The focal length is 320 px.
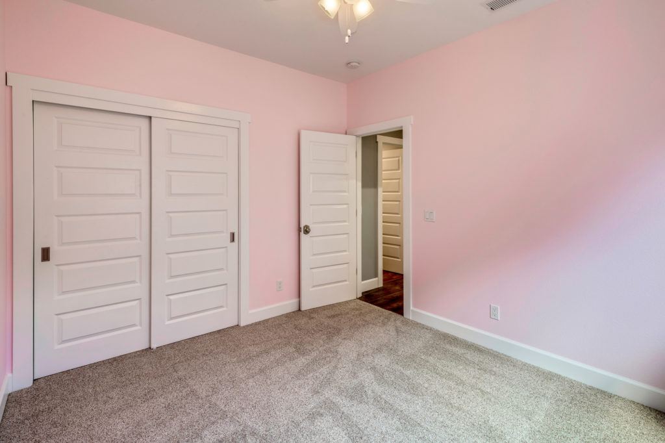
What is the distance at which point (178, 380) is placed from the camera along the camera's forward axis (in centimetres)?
237

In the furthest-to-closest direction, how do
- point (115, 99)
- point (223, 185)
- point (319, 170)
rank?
point (319, 170) → point (223, 185) → point (115, 99)

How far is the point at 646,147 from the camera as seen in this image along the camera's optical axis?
208 centimetres

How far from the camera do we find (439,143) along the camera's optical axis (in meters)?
3.25

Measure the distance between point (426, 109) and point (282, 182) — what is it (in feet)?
5.68

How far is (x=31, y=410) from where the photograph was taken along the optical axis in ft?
6.65

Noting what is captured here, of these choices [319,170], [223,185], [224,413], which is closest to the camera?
[224,413]

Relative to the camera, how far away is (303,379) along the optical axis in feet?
7.79

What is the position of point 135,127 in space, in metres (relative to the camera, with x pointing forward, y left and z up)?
(2.77, 1.69, 0.81)

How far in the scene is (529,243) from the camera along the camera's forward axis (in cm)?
262

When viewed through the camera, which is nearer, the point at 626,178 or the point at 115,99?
the point at 626,178

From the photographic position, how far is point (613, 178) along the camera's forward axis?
220cm

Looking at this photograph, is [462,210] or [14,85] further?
[462,210]

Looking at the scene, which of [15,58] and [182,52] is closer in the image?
[15,58]

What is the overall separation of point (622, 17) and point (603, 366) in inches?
93.5

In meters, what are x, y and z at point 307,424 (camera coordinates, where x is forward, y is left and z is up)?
(1.89, 0.15, -1.19)

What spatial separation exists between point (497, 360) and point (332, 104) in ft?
10.9

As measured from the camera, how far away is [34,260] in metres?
2.36

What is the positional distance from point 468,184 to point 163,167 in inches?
110

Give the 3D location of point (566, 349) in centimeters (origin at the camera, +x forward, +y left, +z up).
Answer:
(244, -176, -97)

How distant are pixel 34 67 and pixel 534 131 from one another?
3.79 m

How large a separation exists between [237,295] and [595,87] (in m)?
3.50

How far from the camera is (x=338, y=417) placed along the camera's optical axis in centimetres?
195
